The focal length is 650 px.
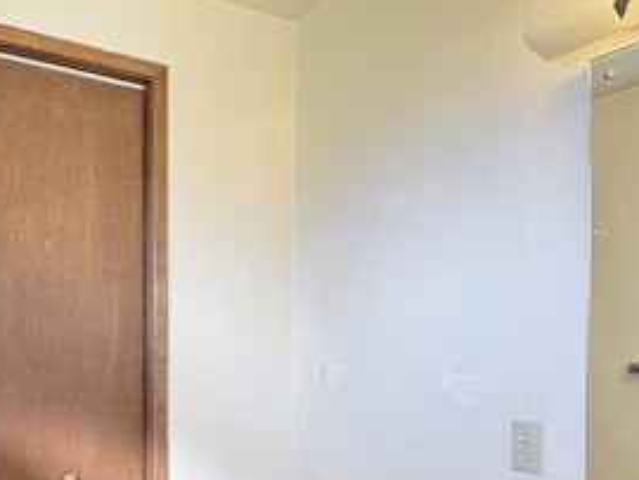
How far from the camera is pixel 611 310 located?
4.41ft

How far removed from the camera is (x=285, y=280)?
208 centimetres

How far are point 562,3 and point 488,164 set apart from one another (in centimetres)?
33

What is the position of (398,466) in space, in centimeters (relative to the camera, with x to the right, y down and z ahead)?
(20, 59, 166)

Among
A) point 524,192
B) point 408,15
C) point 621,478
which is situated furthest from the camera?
point 408,15

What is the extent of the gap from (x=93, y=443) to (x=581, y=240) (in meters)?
1.27

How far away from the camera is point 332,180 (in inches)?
78.8

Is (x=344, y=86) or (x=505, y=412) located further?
(x=344, y=86)

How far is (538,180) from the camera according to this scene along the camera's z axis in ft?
4.91

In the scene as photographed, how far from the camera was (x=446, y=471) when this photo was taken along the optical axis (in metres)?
1.55

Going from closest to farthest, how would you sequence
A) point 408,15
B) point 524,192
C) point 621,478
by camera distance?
point 621,478 < point 524,192 < point 408,15

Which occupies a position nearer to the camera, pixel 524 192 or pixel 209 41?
pixel 524 192

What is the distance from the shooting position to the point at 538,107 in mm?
1524

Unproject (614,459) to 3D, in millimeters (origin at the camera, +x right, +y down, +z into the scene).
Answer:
(541, 426, 1293)

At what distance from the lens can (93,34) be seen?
1.80 metres

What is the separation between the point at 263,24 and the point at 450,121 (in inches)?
31.1

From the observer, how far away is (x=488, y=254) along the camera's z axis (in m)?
1.56

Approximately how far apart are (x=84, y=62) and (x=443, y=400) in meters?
1.29

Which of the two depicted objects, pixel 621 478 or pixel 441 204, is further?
pixel 441 204

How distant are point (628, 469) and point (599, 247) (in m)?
0.42

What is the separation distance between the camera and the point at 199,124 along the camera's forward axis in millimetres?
1977

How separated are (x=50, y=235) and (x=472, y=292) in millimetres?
1076

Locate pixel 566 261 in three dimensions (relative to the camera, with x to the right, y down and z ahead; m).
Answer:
(0.47, 0.06, 1.43)
